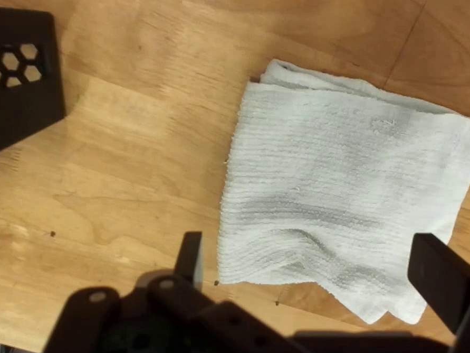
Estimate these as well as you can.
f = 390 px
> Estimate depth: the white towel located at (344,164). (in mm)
About 333 millimetres.
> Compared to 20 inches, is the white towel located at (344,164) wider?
no
